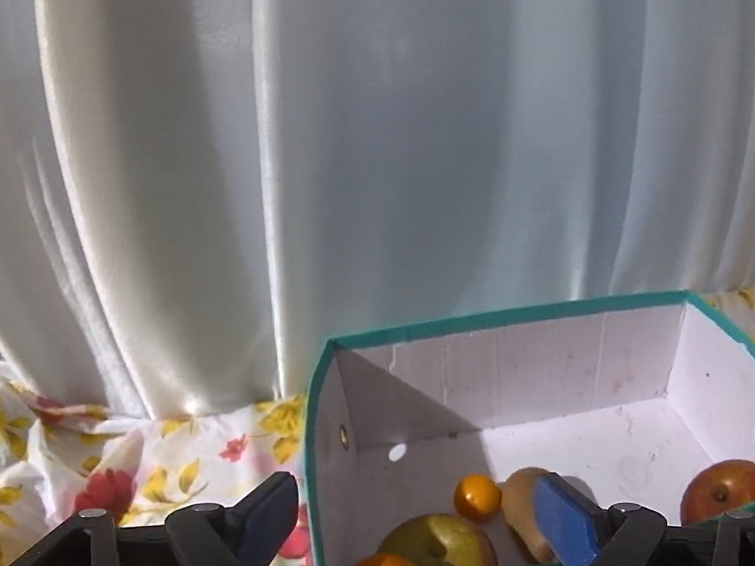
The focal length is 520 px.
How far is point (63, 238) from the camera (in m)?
0.358
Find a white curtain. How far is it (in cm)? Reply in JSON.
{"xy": [344, 143], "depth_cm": 36.3}
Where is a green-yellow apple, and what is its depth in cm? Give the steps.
Pixel: (444, 540)
Edge pixels: (377, 553), (488, 539)
Span in the image = √((488 - 377)² + (553 - 539)²) = 112 px
True span ≈ 6.1 cm
Depth = focal length · true span / span in the image = 520 · 6.1 / 112 = 28.3 cm
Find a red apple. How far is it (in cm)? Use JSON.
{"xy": [727, 499], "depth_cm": 26.5}
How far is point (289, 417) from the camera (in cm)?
45.6
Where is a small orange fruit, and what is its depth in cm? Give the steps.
Pixel: (476, 493)
Edge pixels: (453, 498), (501, 498)
Span in the image = 501 - 453 = 48 px
True span ≈ 3.2 cm
Depth = focal length · true span / span in the image = 520 · 3.2 / 48 = 34.7 cm
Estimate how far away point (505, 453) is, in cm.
39.2
